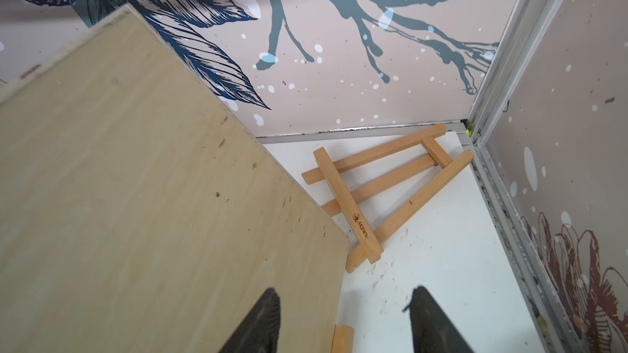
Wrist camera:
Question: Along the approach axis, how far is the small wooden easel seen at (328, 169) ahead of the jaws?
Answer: roughly 12 inches

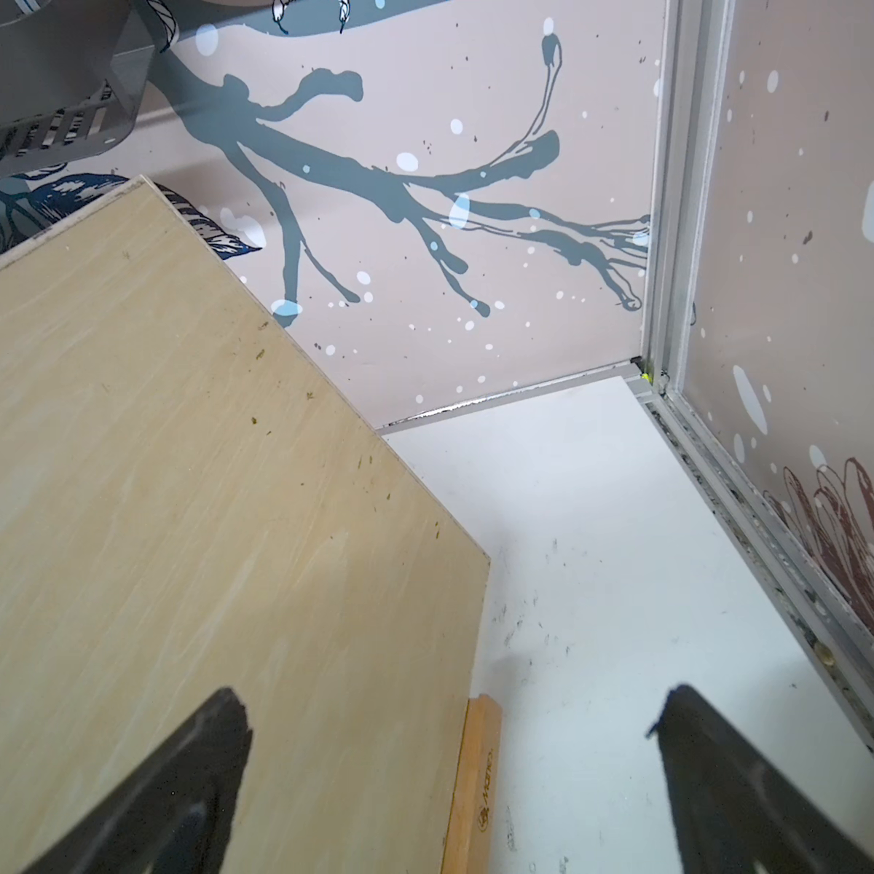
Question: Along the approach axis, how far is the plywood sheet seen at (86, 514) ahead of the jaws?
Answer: roughly 3 inches

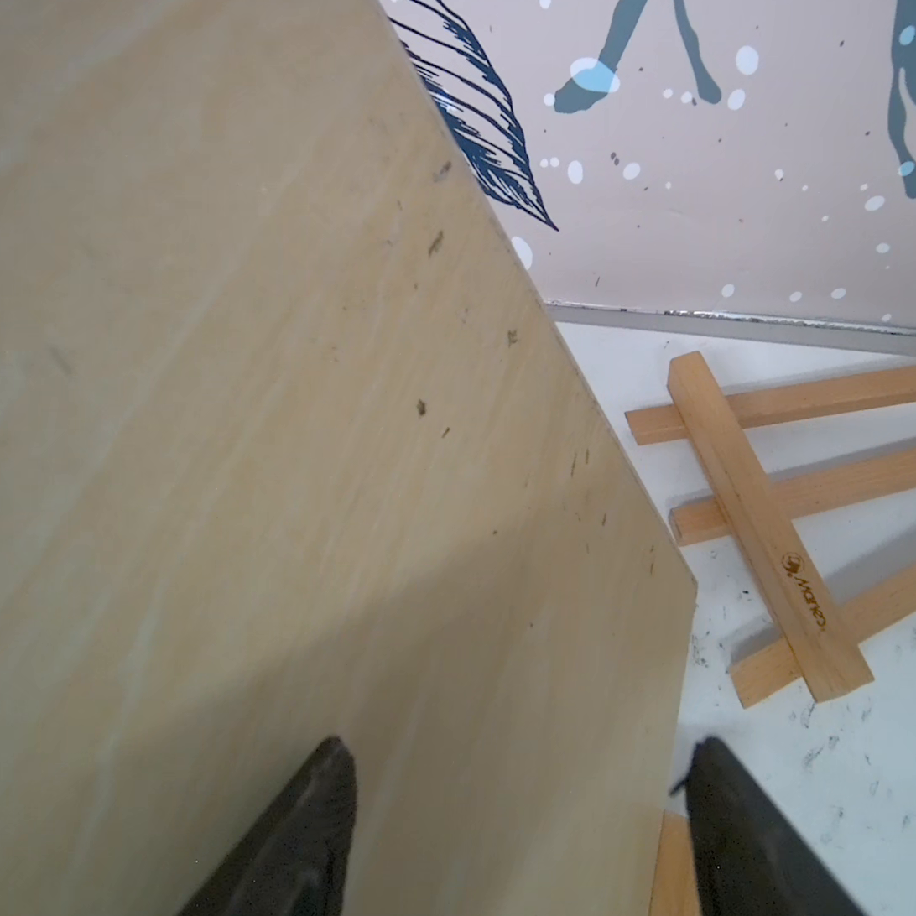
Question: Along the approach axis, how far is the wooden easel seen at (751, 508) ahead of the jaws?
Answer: roughly 8 inches

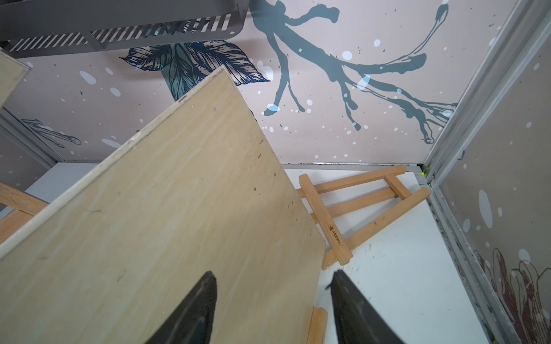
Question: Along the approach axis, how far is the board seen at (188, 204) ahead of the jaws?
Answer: roughly 2 inches

